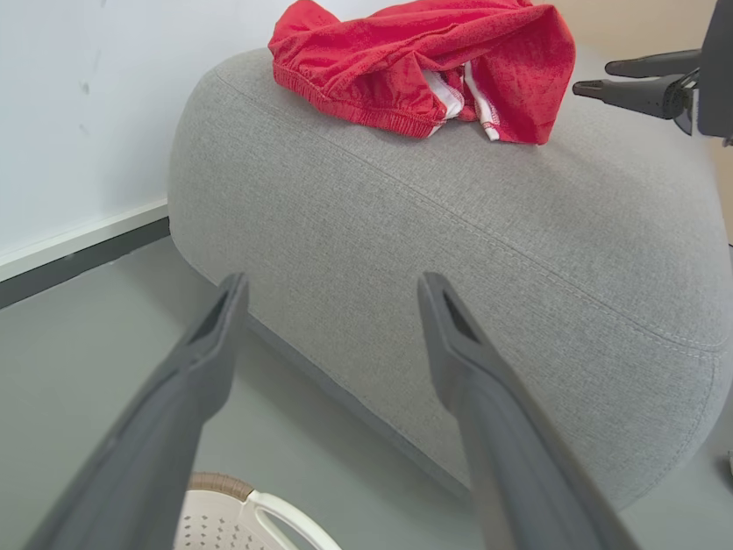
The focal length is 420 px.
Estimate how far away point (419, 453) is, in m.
0.424
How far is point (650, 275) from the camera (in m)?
0.297
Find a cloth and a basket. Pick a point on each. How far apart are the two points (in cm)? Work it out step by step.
Cloth: pixel (459, 54), depth ≈ 34.7 cm
Basket: pixel (226, 539), depth ≈ 31.7 cm
Offset across the image ≈ 43.0 cm
Depth offset = 34.7 − 31.7 = 3.0 cm
Distance = √(offset across the image² + depth offset²) = √(43.0² + 3.0²) = 43.1 cm
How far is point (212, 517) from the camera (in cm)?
30.8
